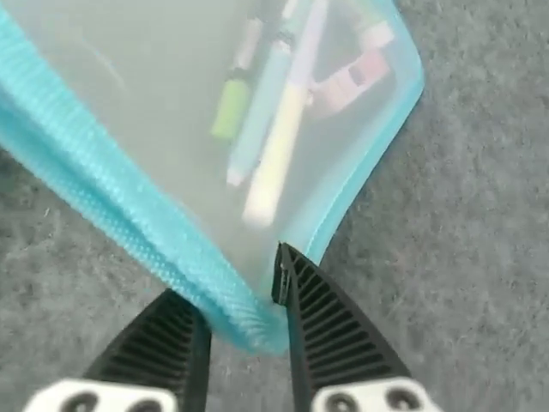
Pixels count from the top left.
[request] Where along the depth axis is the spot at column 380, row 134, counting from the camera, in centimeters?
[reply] It's roughly 20.7 centimeters from the lens.
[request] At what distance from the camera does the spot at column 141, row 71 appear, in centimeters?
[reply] The camera is 17.5 centimeters from the spot at column 141, row 71.
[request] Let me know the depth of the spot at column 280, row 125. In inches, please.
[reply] The spot at column 280, row 125 sits about 7.6 inches away.
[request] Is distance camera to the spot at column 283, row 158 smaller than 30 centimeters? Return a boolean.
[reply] true
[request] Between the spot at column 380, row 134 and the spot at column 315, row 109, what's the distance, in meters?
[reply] They're about 0.039 meters apart.
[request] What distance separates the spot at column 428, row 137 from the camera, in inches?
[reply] Around 9.2 inches.
